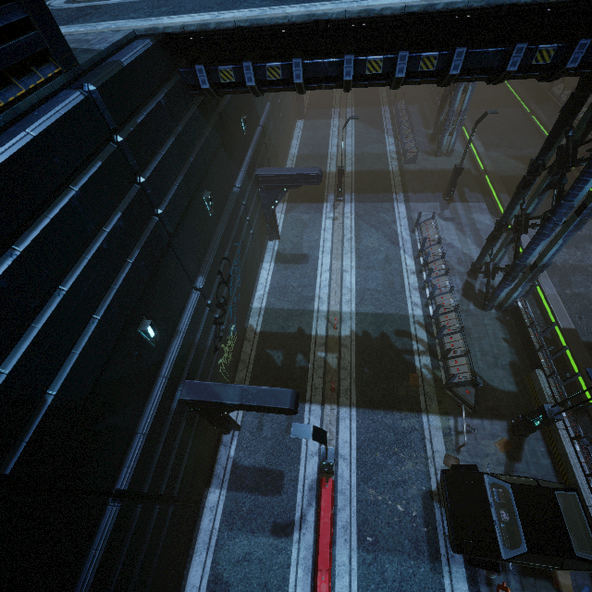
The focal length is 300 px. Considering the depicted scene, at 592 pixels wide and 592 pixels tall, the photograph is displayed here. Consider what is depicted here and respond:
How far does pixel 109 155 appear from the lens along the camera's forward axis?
19.5ft

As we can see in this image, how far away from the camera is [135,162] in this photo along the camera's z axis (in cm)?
673

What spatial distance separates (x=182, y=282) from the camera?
941 cm

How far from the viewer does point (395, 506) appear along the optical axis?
10938mm

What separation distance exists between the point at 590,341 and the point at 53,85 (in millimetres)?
22546

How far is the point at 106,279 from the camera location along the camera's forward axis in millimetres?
6016

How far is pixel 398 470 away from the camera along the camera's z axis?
11594 millimetres

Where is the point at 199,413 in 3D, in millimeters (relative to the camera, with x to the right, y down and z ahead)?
(-3261, 3947, 9984)

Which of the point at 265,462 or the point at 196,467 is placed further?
the point at 265,462

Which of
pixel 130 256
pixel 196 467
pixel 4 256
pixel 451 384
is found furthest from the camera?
pixel 451 384

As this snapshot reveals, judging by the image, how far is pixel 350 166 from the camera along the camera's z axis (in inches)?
966

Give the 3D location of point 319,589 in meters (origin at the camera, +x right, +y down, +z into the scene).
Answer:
(0.73, 9.15, 9.22)

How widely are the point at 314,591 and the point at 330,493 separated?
109 inches

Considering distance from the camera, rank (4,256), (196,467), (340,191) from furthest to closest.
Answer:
(340,191), (196,467), (4,256)

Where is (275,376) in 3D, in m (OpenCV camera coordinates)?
(-1.01, 3.87, 14.31)

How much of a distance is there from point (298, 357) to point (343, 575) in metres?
8.11

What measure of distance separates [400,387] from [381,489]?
4207 millimetres

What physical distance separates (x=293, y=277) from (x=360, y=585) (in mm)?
13570

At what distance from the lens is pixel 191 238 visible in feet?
32.4

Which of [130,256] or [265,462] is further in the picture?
[265,462]

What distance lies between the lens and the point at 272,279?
58.9ft

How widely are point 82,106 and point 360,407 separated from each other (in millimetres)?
13224

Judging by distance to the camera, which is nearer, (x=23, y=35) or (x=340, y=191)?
(x=23, y=35)
